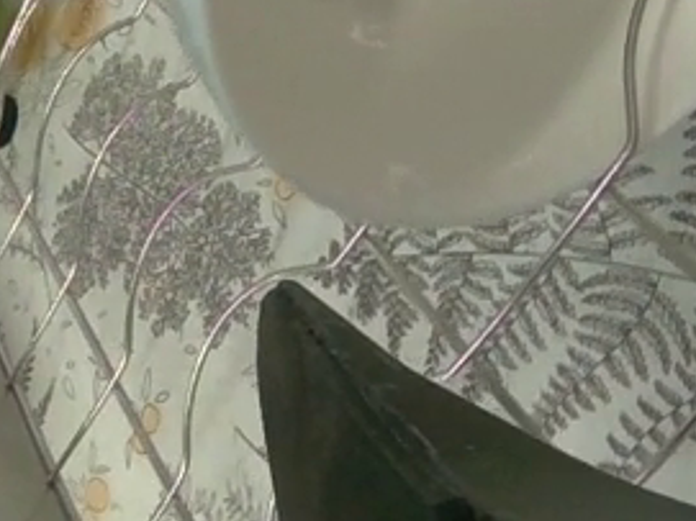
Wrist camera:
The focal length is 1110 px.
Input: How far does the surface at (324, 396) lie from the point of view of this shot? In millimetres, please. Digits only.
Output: 108
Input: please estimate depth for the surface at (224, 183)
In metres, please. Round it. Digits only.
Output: 0.35
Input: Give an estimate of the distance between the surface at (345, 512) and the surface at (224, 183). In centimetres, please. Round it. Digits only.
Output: 26
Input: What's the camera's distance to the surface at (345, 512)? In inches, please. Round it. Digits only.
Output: 4
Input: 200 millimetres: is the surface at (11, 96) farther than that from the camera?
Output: yes
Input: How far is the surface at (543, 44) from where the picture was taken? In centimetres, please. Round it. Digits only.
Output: 19
